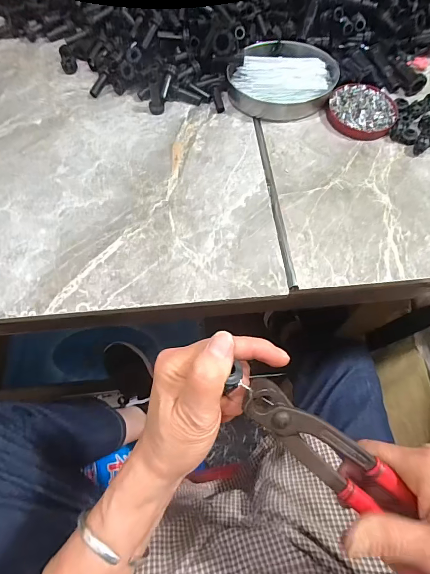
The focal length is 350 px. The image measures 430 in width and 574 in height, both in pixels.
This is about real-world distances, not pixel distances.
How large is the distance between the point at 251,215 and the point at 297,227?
4.9 cm

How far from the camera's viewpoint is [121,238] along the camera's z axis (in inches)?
13.47

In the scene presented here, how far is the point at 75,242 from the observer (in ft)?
1.11

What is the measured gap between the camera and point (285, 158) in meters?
0.39

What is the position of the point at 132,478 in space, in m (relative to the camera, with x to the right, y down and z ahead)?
(-0.056, 0.131, 0.237)

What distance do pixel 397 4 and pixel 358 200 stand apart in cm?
28.4

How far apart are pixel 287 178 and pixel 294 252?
0.308 ft

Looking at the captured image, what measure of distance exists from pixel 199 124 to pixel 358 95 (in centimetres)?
19.9

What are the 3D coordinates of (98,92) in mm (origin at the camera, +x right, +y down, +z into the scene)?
(-141, -236, 418)

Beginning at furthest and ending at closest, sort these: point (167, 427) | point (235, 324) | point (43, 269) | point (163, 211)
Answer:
point (235, 324) → point (163, 211) → point (43, 269) → point (167, 427)

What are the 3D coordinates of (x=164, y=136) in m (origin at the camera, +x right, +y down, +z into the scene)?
(-0.058, -0.174, 0.400)

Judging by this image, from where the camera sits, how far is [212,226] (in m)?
0.35

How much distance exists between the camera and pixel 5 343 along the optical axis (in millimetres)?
1018

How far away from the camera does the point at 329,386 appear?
21.83 inches

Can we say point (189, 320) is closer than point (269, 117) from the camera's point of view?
No

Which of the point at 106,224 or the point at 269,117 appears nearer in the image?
the point at 106,224

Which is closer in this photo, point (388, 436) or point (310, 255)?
point (310, 255)

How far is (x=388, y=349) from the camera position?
2.001 ft

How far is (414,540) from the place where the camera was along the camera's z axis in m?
0.20

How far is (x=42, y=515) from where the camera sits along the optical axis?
39.8 centimetres

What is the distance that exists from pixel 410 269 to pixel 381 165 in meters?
0.13

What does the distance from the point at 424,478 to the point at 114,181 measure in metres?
0.37

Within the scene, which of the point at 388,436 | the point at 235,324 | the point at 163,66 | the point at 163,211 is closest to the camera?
the point at 163,211
